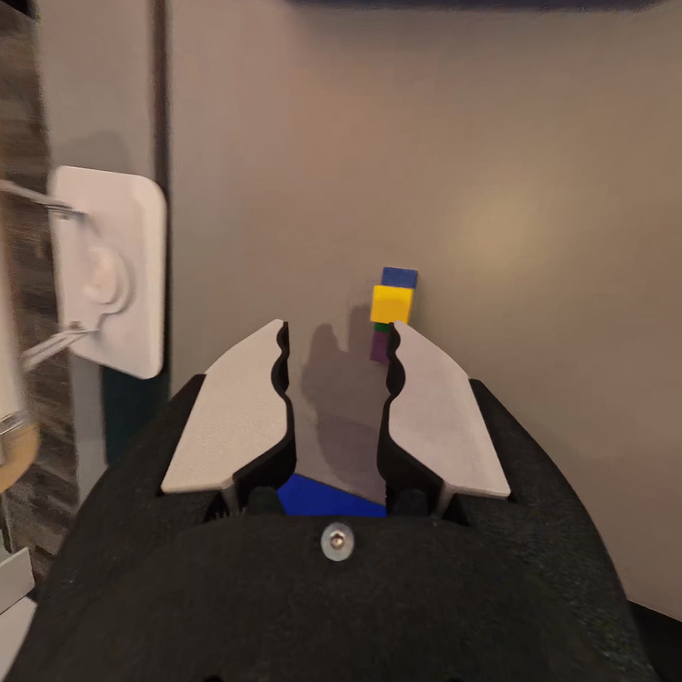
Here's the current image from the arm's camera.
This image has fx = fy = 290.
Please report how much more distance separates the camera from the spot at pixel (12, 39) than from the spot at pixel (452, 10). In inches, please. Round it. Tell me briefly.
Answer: Approximately 41 inches.
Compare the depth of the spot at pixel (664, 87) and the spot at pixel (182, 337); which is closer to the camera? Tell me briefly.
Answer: the spot at pixel (664, 87)
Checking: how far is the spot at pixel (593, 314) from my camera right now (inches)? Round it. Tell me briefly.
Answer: Roughly 8 inches.
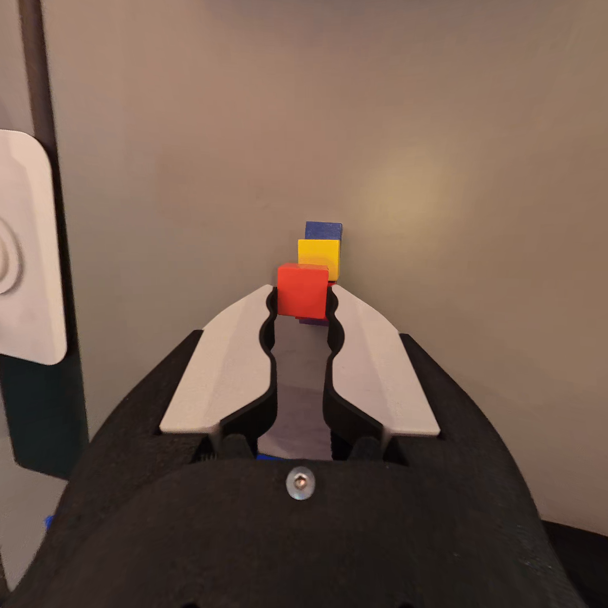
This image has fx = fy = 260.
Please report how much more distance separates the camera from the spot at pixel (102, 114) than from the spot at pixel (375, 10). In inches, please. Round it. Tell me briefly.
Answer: Approximately 2 inches.
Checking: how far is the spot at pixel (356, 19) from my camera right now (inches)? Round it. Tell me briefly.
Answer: Roughly 7 inches.
